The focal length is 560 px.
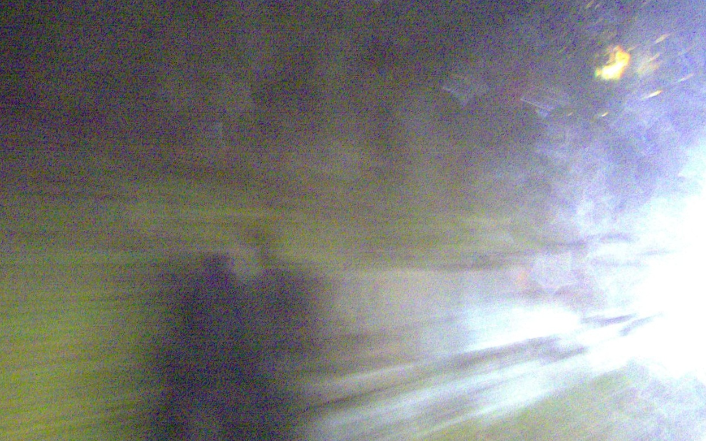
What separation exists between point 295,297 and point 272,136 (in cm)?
397

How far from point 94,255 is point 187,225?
0.90 meters

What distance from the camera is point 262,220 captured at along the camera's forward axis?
5.75 metres

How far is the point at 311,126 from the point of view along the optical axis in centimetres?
750

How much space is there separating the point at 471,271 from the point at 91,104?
4.12m

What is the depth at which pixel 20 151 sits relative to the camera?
4.63m

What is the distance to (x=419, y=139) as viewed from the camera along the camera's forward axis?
29.4 ft

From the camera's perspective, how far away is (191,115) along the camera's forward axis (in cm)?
610

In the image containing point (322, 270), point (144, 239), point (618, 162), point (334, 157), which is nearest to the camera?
point (322, 270)

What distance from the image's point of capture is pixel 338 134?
7592 mm

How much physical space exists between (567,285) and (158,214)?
3660 mm

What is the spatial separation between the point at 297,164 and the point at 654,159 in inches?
602

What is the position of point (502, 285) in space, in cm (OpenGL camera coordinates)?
(108, -46, -424)

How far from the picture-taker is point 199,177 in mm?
5666

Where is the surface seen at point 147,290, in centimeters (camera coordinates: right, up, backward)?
(-163, -53, -429)

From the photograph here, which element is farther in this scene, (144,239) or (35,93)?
(35,93)

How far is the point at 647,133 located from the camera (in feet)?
55.1

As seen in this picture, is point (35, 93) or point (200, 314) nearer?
point (200, 314)

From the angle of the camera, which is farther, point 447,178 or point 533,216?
point 533,216

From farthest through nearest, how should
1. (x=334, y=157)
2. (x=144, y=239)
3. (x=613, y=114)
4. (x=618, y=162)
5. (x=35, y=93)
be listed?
1. (x=618, y=162)
2. (x=613, y=114)
3. (x=334, y=157)
4. (x=35, y=93)
5. (x=144, y=239)

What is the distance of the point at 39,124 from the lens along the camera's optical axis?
4994 millimetres

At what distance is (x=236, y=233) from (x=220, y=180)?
812mm

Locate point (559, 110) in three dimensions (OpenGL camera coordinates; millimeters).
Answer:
(4430, 2278, -12896)
